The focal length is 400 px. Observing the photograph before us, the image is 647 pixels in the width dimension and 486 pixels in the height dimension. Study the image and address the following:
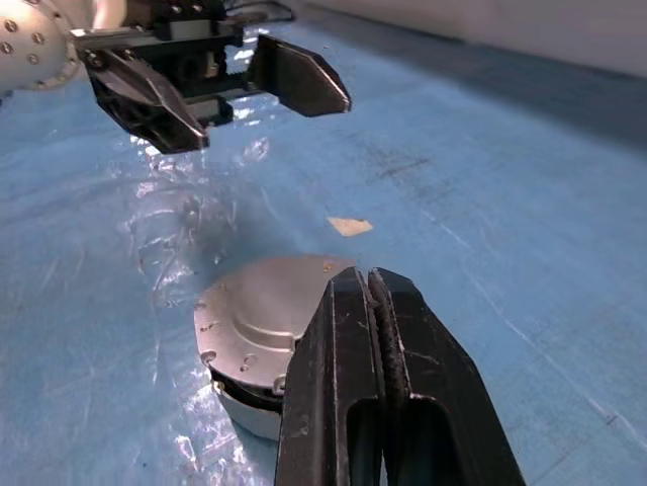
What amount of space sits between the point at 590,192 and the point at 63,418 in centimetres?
39.6

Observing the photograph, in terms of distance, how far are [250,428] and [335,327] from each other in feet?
0.439

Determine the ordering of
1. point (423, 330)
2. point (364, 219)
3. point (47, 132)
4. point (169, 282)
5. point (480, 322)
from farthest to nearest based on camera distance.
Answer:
point (47, 132) → point (364, 219) → point (169, 282) → point (480, 322) → point (423, 330)

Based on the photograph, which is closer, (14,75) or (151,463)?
(151,463)

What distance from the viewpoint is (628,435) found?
179mm

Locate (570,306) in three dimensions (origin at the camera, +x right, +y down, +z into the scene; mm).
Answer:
(151, 37, 237)

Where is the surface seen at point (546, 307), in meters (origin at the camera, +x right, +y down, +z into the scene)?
(0.137, 0.038, 0.238)

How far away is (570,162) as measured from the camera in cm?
36.2

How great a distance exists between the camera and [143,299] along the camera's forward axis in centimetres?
26.3

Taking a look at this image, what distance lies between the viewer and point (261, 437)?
0.189m

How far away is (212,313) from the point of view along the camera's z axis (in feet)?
0.625

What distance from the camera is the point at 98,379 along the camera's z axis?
217 millimetres

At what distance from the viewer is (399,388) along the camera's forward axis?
6.2cm

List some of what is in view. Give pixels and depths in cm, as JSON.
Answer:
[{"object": "lid", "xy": [268, 315], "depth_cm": 18.8}, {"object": "small pale scrap", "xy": [349, 226], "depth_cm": 30.9}]

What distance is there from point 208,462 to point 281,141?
32.9 cm

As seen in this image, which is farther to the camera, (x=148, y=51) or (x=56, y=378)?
(x=56, y=378)

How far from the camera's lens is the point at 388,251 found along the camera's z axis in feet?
0.933

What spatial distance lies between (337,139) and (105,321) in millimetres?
286
